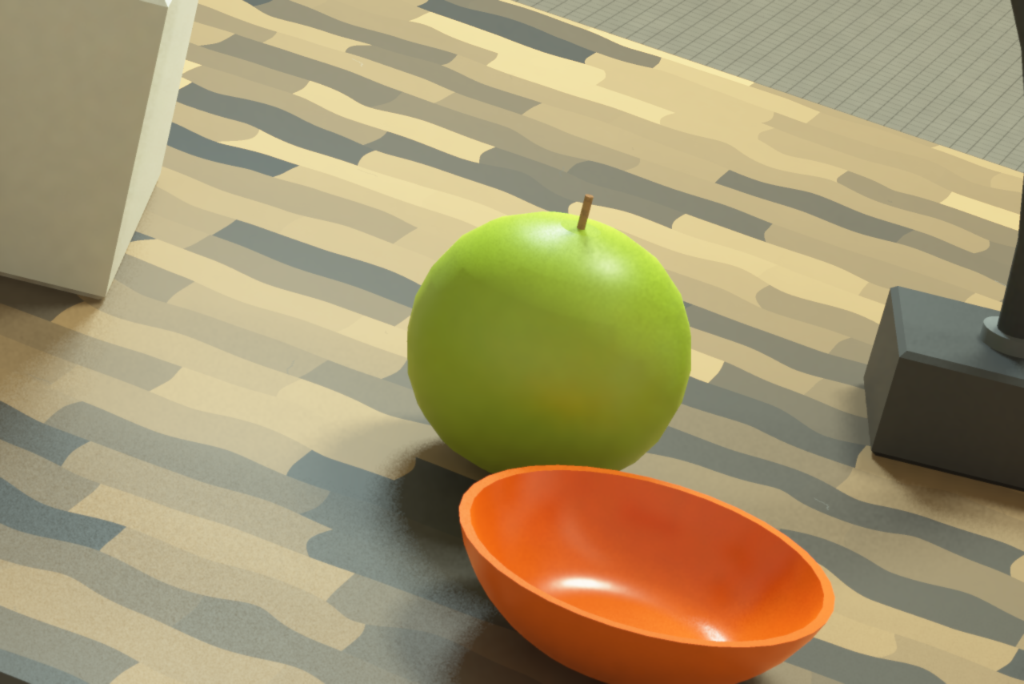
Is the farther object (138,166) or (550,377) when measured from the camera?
(138,166)

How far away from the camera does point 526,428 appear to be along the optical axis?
1058 millimetres

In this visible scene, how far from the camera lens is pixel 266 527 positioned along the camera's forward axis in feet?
3.36

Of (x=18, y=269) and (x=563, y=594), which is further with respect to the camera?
(x=18, y=269)

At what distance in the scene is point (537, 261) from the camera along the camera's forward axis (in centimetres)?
106.1

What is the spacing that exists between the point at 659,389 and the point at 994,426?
0.16m

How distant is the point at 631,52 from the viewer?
5.046 ft

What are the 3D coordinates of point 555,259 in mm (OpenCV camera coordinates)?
(12, -23, 1062)

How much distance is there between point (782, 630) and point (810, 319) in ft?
0.97

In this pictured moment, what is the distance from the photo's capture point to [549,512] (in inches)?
40.67

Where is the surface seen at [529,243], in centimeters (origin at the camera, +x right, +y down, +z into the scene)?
(0.5, -2.8, 106.7)

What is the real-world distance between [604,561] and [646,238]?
307 millimetres

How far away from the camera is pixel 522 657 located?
38.89 inches

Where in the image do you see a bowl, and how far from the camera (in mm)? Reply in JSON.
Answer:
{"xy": [640, 576], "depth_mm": 1036}

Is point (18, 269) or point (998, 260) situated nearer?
point (18, 269)

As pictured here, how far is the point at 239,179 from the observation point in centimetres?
128.0

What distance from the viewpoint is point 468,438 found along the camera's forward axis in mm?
1070

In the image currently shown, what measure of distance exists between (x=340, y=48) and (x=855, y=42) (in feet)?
11.88
